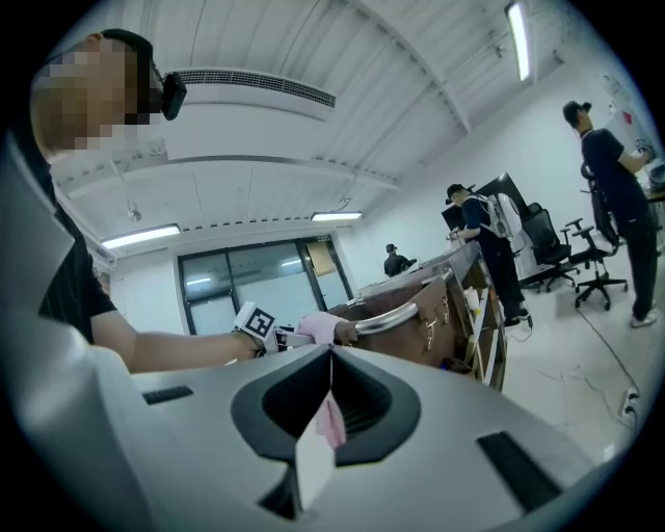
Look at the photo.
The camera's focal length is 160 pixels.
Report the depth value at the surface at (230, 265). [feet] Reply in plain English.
Around 9.2 ft.

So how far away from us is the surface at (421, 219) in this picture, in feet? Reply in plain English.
9.7 ft, roughly.

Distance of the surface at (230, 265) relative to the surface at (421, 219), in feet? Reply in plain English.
My estimate is 13.2 ft.

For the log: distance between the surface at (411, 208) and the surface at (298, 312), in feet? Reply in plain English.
~10.8 ft

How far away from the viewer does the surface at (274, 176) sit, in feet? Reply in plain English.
It's about 6.6 ft away.

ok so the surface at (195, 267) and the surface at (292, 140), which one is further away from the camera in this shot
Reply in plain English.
Farther: the surface at (195, 267)

